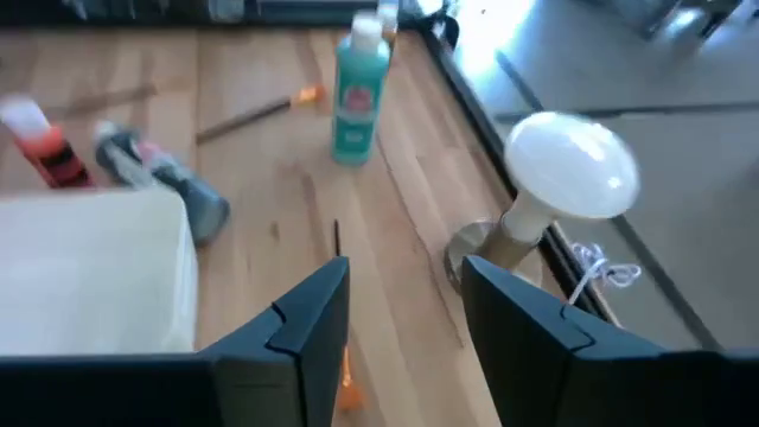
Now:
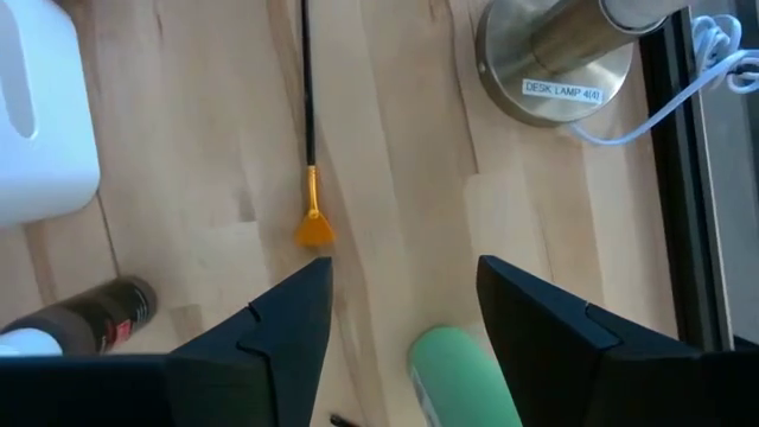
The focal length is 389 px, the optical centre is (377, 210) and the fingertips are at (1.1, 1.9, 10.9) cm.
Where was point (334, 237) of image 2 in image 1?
[362, 399]
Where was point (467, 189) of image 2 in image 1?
[457, 359]
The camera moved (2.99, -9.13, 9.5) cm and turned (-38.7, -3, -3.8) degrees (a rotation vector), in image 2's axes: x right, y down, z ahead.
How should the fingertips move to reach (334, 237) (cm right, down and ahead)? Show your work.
Match in image 1: (362, 399)
Lens distortion: small
With the camera's turn undone = (362, 399) rotated by (38.7, 3, 3.8) degrees = (381, 121)
Disparity in y = 121 − 237 = -116 px
Pixels from centre = 121 − 210 = -89 px
Depth = (focal length × move down − pixels from centre × move ahead) ÷ disparity = (389 × (-9.13) − (-89) × 9.5) ÷ (-116) = (-3551.57 − (-845.5)) ÷ (-116) = -2706.07 ÷ (-116) = 23.3 cm
Right of the camera = (x − centre x) × depth ÷ focal length = (334 − 377) × 23.3 ÷ 389 = -2.6 cm
Down from the camera = (y − centre y) × depth ÷ focal length = (237 − 210) × 23.3 ÷ 389 = 1.6 cm
Offset = (right, down, depth) − fingertips = (-2.6, 1.6, 23.3) − (1.1, 1.9, 10.9) = (-3.7, -0.3, 12.4) cm
Would closing now pinch that exact spot? no
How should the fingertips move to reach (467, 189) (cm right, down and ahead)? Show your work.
Match in image 1: (457, 359)
Lens distortion: small
With the camera's turn undone = (457, 359) rotated by (38.7, 3, 3.8) degrees = (476, 92)
Disparity in y = 92 − 189 = -97 px
Pixels from centre = 92 − 210 = -118 px
Depth = (focal length × move down − pixels from centre × move ahead) ÷ disparity = (389 × (-9.13) − (-118) × 9.5) ÷ (-97) = (-3551.57 − (-1121)) ÷ (-97) = -2430.57 ÷ (-97) = 25.1 cm
Right of the camera = (x − centre x) × depth ÷ focal length = (467 − 377) × 25.1 ÷ 389 = 5.8 cm
Down from the camera = (y − centre y) × depth ÷ focal length = (189 − 210) × 25.1 ÷ 389 = -1.4 cm
Offset = (right, down, depth) − fingertips = (5.8, -1.4, 25.1) − (1.1, 1.9, 10.9) = (4.7, -3.3, 14.2) cm
Would closing now pinch that exact spot? no
